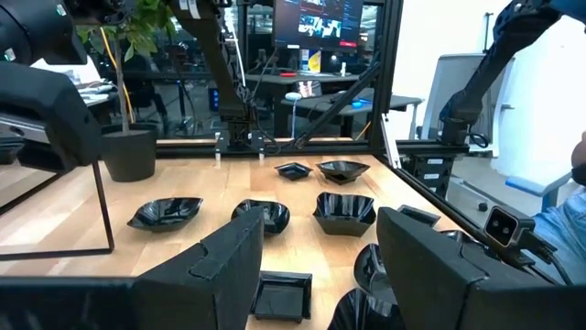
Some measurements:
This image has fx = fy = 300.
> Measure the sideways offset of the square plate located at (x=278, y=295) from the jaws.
Left: 2.9 cm.
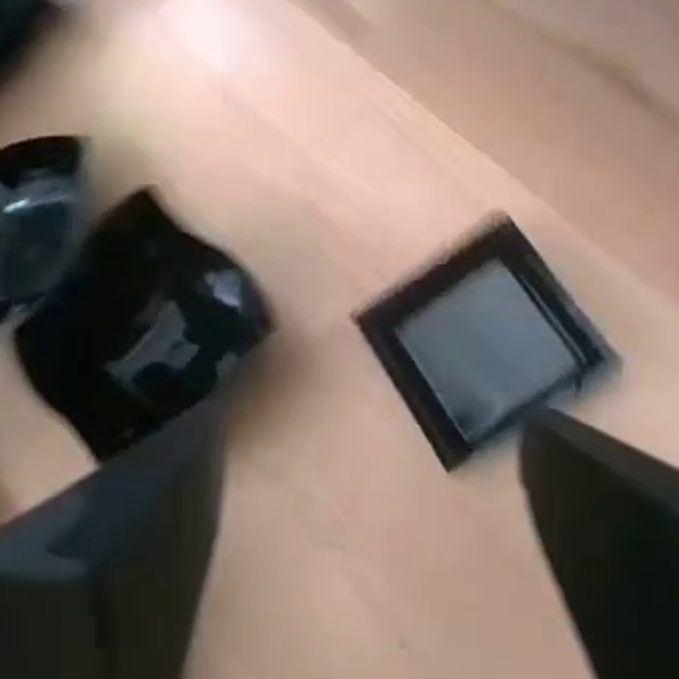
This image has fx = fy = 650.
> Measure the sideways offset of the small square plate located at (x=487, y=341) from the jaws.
Right: 4.7 cm.
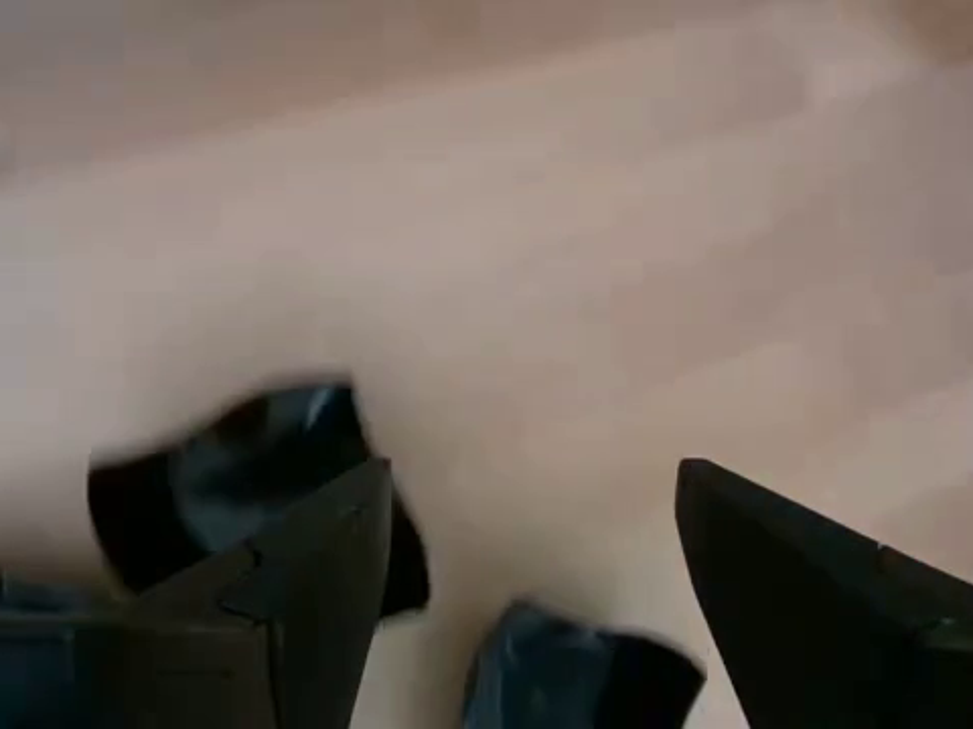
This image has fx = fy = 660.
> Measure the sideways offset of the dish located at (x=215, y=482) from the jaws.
Left: 9.0 cm.
